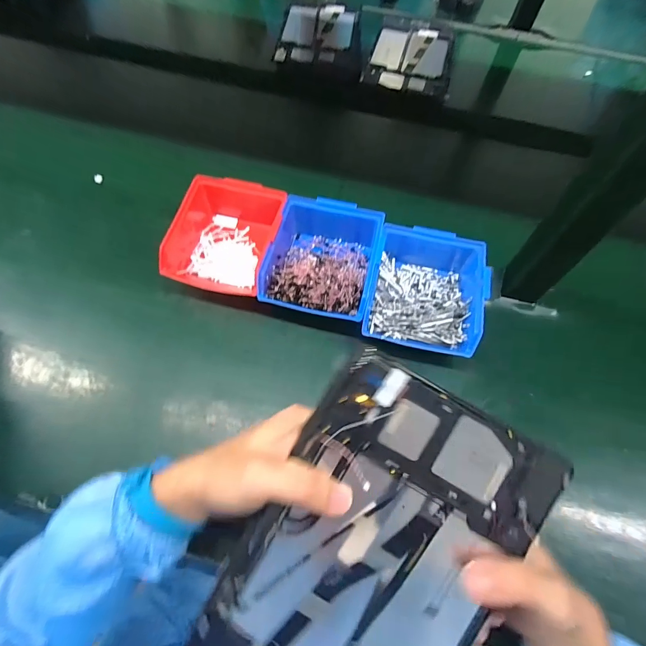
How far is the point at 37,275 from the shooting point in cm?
47.7

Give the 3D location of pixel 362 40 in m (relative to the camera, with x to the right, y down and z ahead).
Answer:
(0.078, -0.556, 0.720)

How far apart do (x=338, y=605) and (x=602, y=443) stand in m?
0.333

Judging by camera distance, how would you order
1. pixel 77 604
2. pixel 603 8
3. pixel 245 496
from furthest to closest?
pixel 603 8
pixel 77 604
pixel 245 496

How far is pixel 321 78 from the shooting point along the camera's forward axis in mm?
690

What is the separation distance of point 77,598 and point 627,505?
1.571 feet

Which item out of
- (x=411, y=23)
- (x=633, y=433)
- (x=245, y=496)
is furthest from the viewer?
(x=411, y=23)

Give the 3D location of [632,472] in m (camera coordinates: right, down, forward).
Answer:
(0.319, 0.154, 0.377)

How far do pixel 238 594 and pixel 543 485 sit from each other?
203mm

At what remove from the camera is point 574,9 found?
3.437ft

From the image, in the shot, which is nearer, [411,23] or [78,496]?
[78,496]

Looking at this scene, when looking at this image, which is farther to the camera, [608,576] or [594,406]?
[594,406]

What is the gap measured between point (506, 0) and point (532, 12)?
0.146m

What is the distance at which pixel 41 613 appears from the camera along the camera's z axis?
0.762 feet

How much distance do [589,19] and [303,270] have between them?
1.290 m

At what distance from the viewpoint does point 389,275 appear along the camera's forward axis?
460 millimetres

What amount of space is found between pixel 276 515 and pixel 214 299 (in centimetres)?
28.5

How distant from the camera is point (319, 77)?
690 millimetres

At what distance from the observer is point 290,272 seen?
16.82 inches

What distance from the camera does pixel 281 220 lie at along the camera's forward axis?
429mm

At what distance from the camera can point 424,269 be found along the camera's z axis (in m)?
0.477

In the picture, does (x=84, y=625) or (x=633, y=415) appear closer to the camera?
(x=84, y=625)

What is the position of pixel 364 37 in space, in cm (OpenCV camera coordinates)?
(8.1, -56.4, 72.5)
